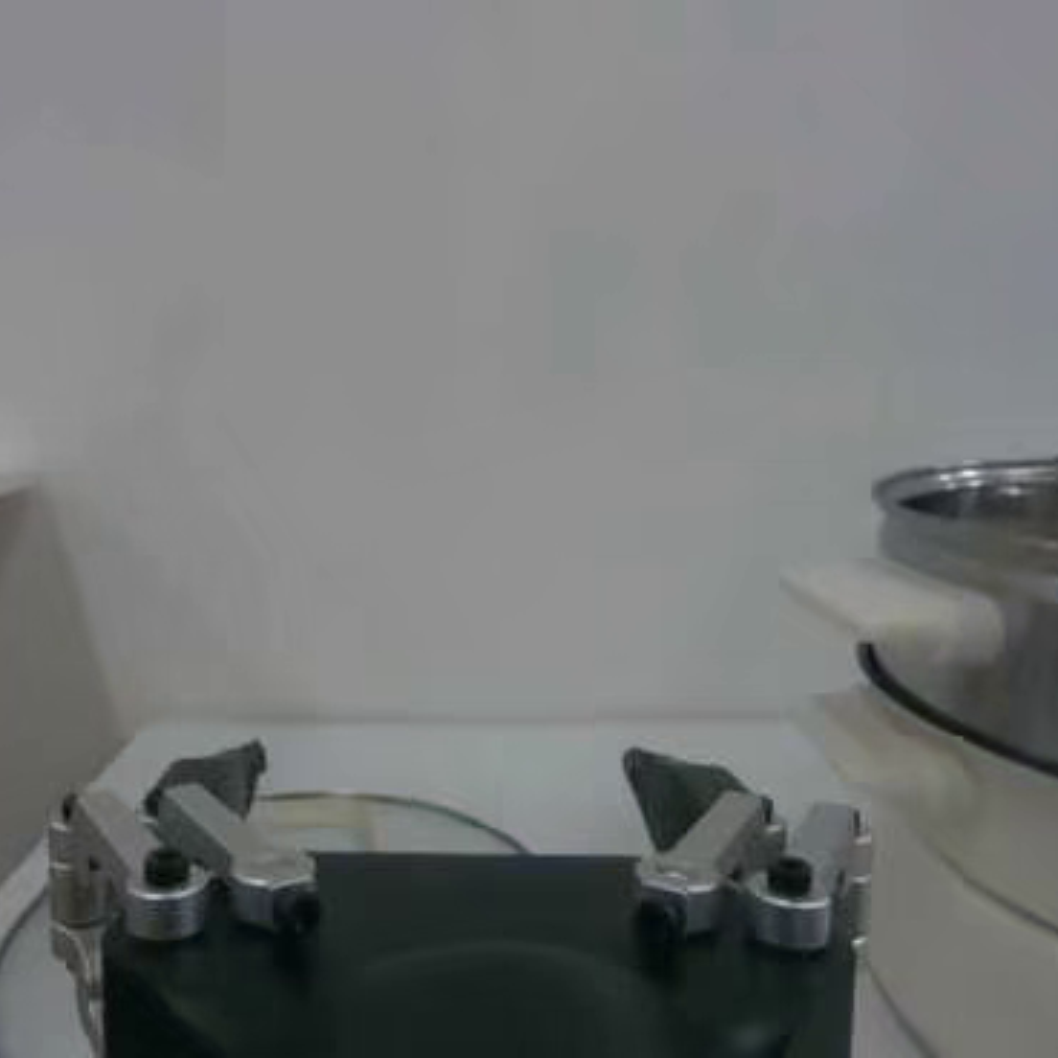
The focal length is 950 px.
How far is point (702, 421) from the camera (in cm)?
68.1
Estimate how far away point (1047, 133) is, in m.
0.630
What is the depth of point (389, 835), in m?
0.557
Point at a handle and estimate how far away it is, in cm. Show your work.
Position in the image: (912, 616)
Edge pixels: (786, 574), (1003, 644)
Span in pixels = √((1003 − 786)² + (644 − 574)²) = 228 px
Real span ≈ 8.0 cm
Distance = focal length × real span / span in pixels = 950 × 8.0 / 228 = 33.3 cm
